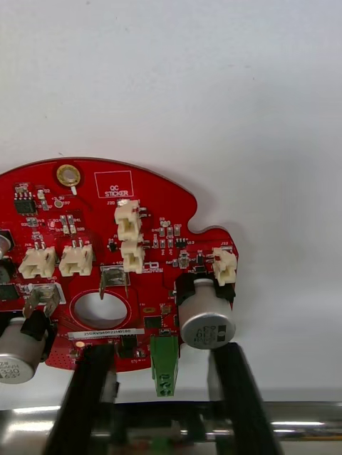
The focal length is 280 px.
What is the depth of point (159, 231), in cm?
8.0
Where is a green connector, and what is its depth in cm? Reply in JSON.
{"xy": [164, 367], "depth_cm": 9.7}
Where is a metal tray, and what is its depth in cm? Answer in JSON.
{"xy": [299, 429], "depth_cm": 12.4}
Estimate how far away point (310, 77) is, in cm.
7.9
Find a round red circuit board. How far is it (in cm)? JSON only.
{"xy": [107, 264], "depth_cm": 8.6}
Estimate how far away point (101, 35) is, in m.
0.074
